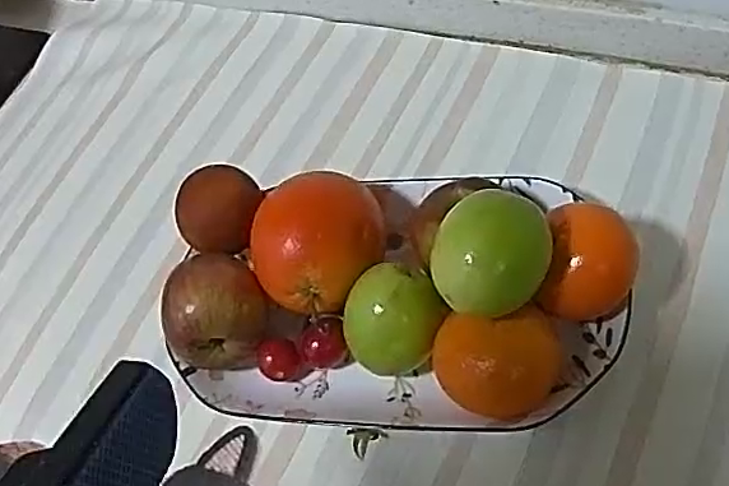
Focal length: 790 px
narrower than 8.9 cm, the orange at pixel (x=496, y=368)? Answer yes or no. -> Yes
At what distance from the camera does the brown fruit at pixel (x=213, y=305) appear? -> 40.0 cm
